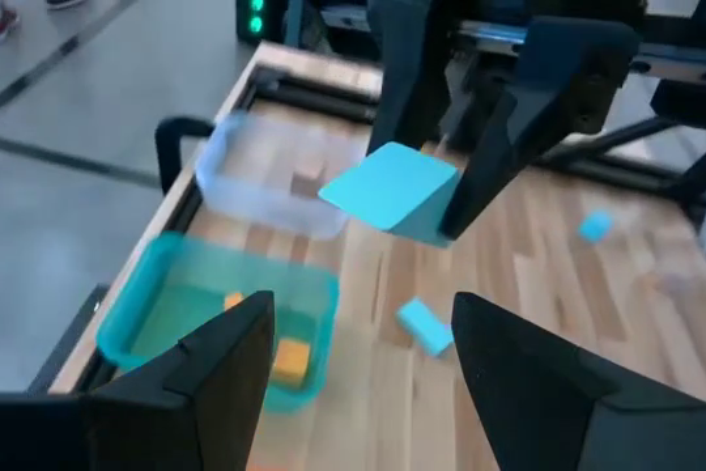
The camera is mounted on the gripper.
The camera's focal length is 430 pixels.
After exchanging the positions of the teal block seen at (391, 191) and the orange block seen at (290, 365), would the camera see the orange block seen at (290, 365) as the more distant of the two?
no
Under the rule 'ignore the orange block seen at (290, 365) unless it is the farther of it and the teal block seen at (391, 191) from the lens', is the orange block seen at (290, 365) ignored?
no
